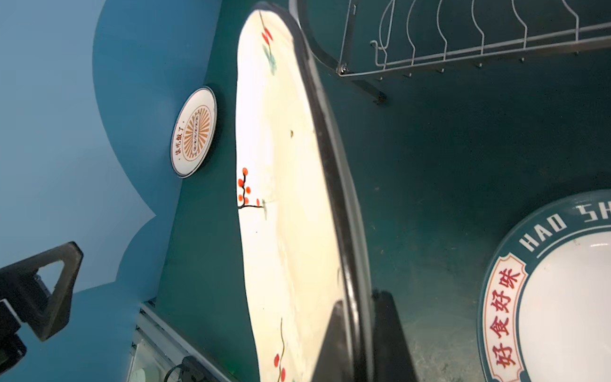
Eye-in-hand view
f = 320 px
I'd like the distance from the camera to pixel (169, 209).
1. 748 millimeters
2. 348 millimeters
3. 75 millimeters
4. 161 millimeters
1
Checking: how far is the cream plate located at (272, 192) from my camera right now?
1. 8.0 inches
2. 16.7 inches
1
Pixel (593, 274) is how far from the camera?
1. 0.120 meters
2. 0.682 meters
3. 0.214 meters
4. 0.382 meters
3
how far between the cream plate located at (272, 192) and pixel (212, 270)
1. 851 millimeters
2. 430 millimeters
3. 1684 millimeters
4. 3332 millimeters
2
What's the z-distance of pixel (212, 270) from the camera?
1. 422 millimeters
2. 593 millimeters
2
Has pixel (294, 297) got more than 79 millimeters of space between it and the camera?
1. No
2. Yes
2
